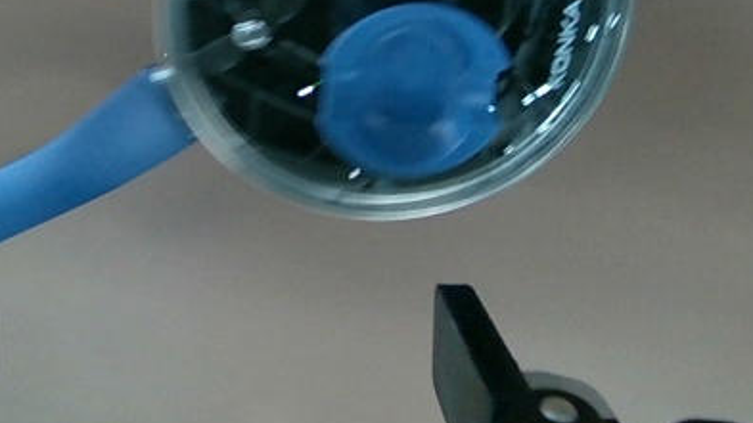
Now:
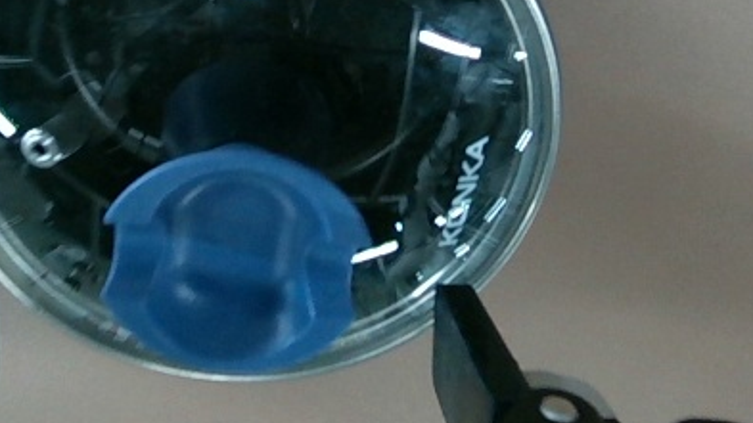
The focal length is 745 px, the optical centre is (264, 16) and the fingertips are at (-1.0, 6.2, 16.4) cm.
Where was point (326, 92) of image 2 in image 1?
out of view
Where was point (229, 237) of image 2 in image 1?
[404, 74]
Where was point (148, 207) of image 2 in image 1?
[352, 52]
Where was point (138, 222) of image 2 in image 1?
[346, 64]
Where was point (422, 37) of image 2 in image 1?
out of view
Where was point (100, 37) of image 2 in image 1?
out of view
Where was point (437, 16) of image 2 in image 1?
out of view
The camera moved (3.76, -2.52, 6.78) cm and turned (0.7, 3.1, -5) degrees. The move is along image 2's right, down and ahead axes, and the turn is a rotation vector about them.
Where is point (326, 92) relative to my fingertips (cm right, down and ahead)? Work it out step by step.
Match in image 1: out of view, so can't triangulate
Estimated depth: about 22.1 cm
Right of the camera = (x - centre x) * depth / focal length = (326 - 264) * 22.1 / 745 = 1.8 cm
Down from the camera = (y - centre y) * depth / focal length = (92 - 16) * 22.1 / 745 = 2.3 cm
Offset = (right, down, depth) - fingertips = (1.8, 2.3, 22.1) - (-1.0, 6.2, 16.4) = (2.8, -3.9, 5.7) cm
If I closed now, would that point be between the fingertips? no
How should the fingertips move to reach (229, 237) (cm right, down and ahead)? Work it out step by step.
Match in image 1: (404, 74)
Lens distortion: small
Corrected for the turn = (404, 74) rotated by (-0.7, -3.1, 5) degrees = (357, 93)
Disparity in y = 93 - 237 = -144 px
Pixels from centre = 93 - 16 = 77 px
Depth = (focal length * move down - pixels from centre * move ahead) / disparity = (745 * (-2.52) - 77 * 6.78) / (-144) = (-1877.4 - 522.06) / (-144) = -2399.46 / (-144) = 16.7 cm
Right of the camera = (x - centre x) * depth / focal length = (229 - 264) * 16.7 / 745 = -0.8 cm
Down from the camera = (y - centre y) * depth / focal length = (237 - 16) * 16.7 / 745 = 5.0 cm
Offset = (right, down, depth) - fingertips = (-0.8, 5.0, 16.7) - (-1.0, 6.2, 16.4) = (0.2, -1.2, 0.3) cm
If I closed now, would that point be between the fingertips? maybe
